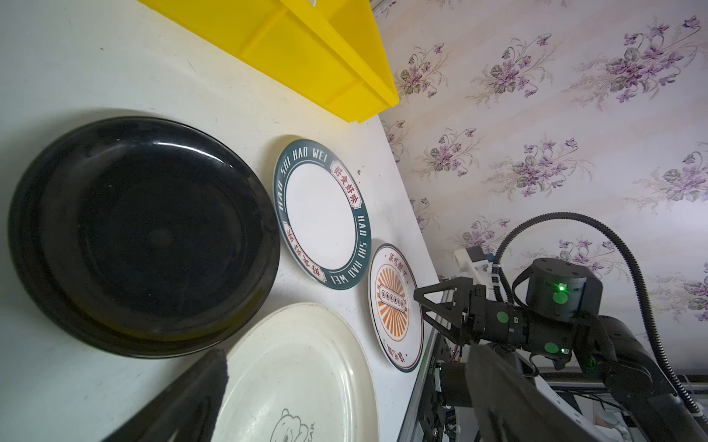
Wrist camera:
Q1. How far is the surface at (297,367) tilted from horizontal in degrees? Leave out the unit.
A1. 3

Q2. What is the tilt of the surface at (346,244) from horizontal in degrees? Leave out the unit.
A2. 5

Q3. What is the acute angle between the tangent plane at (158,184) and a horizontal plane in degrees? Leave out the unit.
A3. 5

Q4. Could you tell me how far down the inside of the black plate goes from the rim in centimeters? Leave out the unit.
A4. 1.2

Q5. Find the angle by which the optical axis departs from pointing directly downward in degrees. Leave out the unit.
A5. 60

